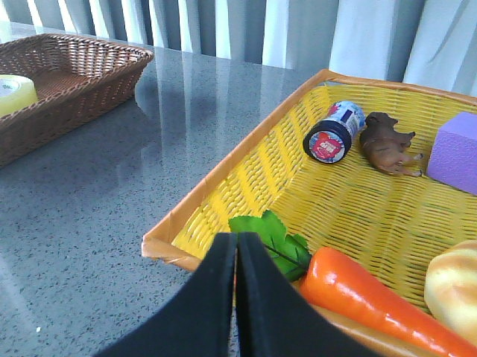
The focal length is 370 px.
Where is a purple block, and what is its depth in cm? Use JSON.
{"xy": [459, 153], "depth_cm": 36.7}
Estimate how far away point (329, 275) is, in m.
0.237
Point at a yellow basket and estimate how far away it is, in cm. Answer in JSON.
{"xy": [223, 172], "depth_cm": 29.3}
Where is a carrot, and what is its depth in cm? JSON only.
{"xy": [373, 300], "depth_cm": 21.9}
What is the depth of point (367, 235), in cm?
33.1
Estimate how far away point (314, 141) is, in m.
0.405
